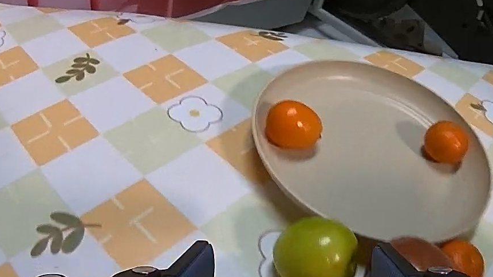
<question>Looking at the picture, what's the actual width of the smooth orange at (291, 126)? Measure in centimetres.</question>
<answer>4.1 cm</answer>
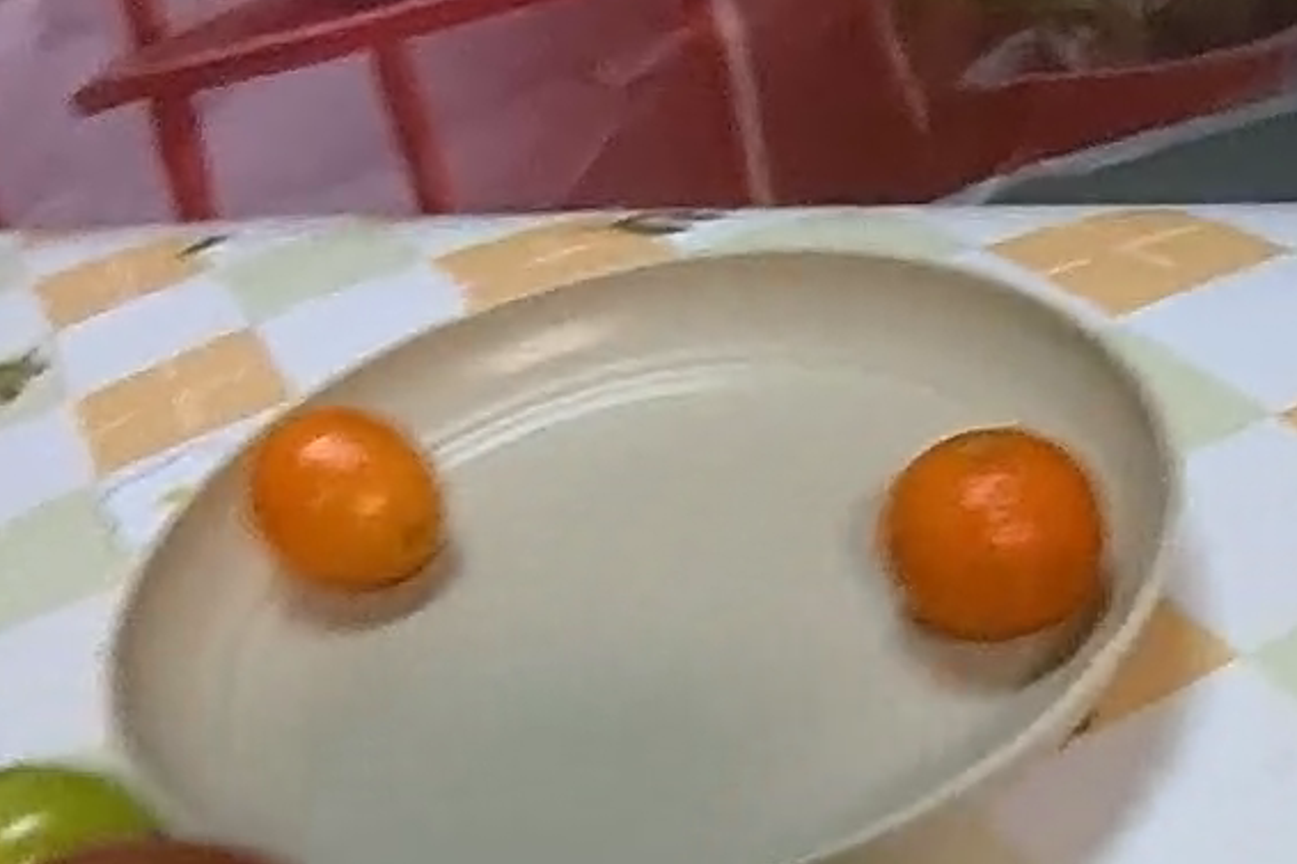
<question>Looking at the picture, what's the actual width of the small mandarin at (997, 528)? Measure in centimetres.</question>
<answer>3.6 cm</answer>
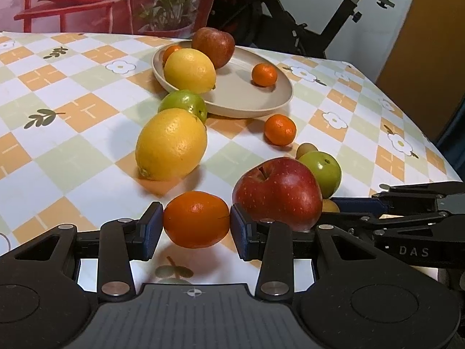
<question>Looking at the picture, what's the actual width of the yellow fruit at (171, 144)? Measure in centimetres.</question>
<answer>5.5 cm</answer>
